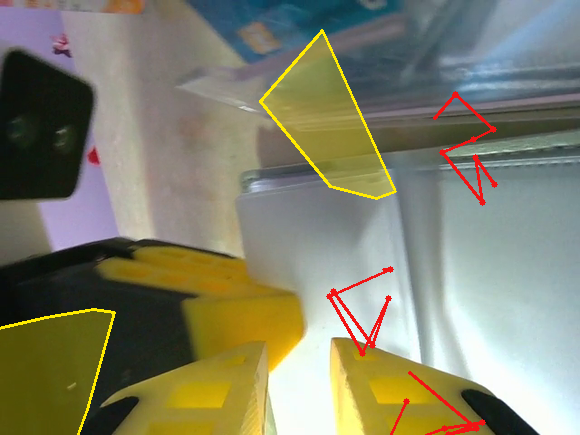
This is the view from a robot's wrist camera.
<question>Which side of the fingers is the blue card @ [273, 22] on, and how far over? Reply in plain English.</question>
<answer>It comes to 6 mm to the left.</answer>
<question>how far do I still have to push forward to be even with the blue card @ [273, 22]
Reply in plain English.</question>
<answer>Estimated 25 mm.</answer>
